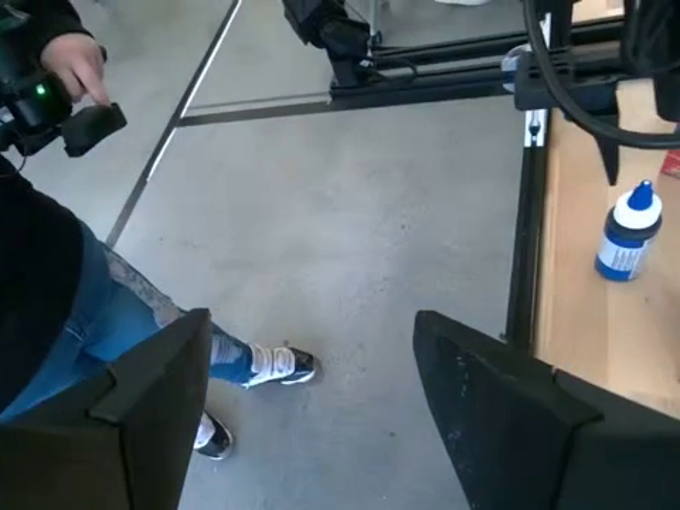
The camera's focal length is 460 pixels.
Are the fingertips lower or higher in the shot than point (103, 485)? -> Higher.
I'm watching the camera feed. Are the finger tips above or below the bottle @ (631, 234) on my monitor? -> Below.
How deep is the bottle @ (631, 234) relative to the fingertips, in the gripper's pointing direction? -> 24 cm.
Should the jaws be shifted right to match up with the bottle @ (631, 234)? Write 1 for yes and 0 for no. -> 1
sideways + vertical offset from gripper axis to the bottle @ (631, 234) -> 26 cm right / 6 cm down.
